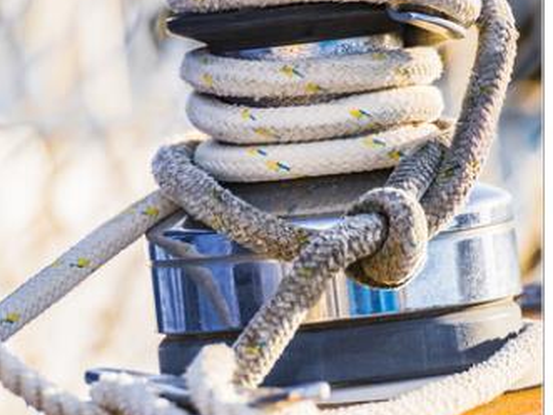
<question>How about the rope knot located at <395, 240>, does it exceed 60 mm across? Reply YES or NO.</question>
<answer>NO</answer>
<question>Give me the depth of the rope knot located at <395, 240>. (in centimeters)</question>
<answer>108.4 cm</answer>
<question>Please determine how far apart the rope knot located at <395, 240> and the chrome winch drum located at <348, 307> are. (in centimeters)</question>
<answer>4.5 cm</answer>
